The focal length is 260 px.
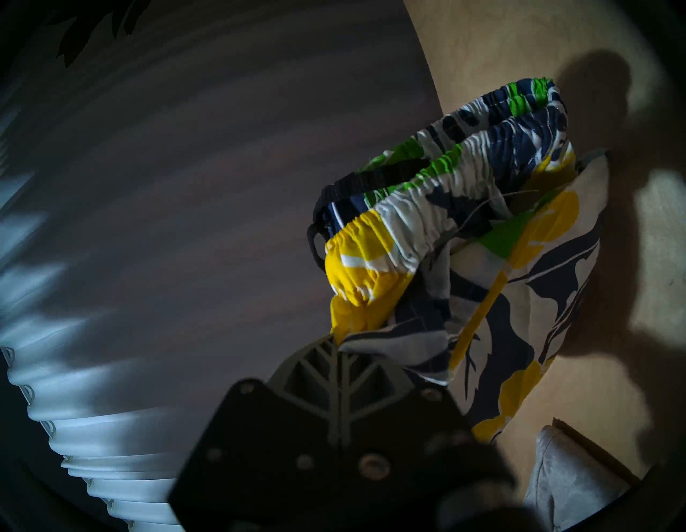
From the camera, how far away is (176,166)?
2.441 ft

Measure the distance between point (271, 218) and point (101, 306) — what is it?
0.714 m

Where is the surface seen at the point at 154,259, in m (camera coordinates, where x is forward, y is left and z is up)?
(0.792, 0.601, 0.016)

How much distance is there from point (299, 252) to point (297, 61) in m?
0.591

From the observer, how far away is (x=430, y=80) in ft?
2.510

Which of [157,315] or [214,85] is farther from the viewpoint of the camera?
[157,315]

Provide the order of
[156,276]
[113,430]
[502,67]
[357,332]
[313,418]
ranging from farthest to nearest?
[113,430]
[156,276]
[502,67]
[357,332]
[313,418]

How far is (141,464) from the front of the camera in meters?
0.963

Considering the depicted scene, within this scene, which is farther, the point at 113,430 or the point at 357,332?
the point at 113,430

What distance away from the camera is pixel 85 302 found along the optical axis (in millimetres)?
808

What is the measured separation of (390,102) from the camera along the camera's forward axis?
769mm

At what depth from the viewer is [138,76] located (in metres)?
0.676

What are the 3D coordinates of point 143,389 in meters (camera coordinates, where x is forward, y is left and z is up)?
(0.896, 0.766, -0.490)

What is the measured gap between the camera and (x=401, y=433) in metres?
0.058

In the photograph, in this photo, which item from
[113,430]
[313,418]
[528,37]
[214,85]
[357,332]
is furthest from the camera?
[113,430]

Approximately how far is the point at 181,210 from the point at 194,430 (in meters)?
0.864

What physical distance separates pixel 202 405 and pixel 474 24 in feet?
4.087

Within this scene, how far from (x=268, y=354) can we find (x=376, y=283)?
2.915 feet

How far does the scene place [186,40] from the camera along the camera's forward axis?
0.674 metres

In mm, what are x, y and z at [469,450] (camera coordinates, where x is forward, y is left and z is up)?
(51, -29, -41)

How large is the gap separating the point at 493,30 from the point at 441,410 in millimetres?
305

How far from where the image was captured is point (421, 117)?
0.787 metres

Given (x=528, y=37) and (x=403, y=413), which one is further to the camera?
(x=528, y=37)
